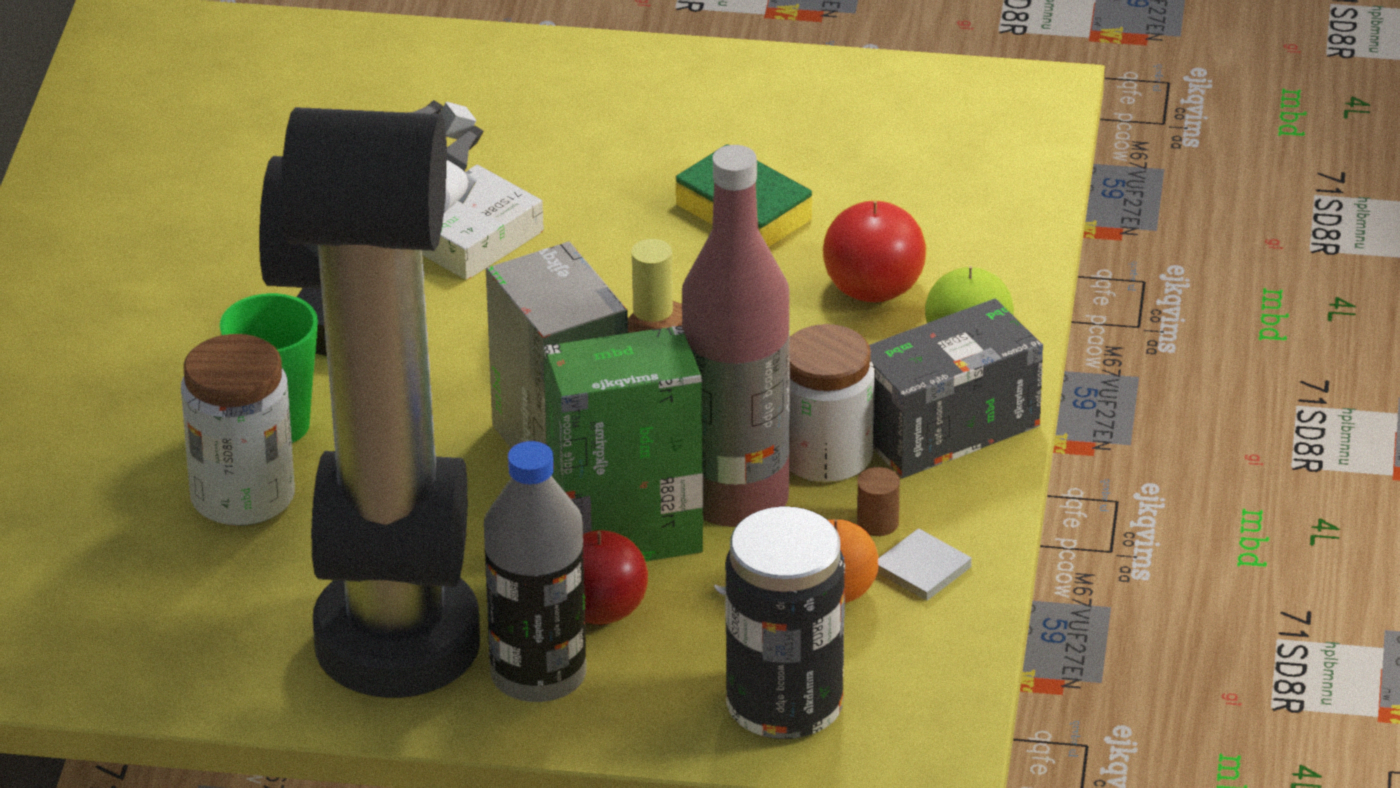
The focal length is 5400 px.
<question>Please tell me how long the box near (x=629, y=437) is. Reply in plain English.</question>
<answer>About 0.5 ft.</answer>
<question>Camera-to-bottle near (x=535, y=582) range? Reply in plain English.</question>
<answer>Looks like 12.1 ft.</answer>
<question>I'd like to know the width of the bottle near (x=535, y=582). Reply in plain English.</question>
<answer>Looks like 0.2 ft.</answer>
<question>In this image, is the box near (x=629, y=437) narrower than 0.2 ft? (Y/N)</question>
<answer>N</answer>
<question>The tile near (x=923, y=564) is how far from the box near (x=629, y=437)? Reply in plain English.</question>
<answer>About 0.8 ft apart.</answer>
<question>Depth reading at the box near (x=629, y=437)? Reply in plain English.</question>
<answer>About 12.4 ft from the camera.</answer>
